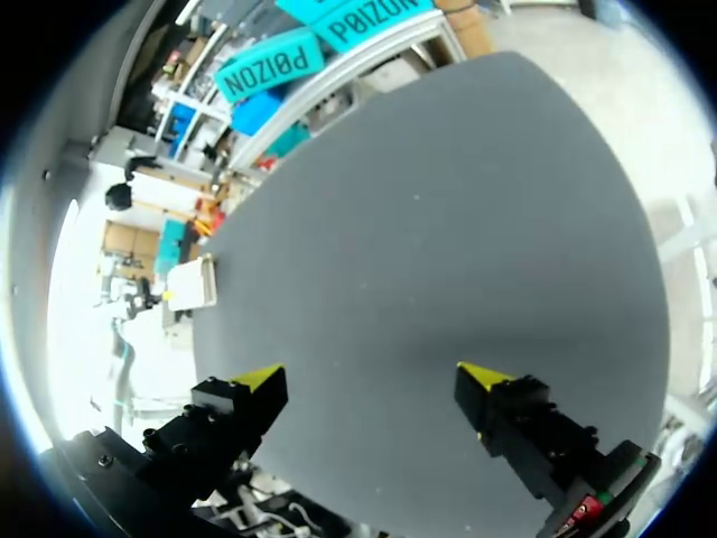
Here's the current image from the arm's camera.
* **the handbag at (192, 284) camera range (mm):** 559
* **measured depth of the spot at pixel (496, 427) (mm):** 63
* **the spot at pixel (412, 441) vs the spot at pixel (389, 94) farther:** spot at pixel (389, 94)
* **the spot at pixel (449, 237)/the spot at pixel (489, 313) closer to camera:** spot at pixel (489, 313)
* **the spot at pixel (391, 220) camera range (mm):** 275
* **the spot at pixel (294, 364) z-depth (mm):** 336
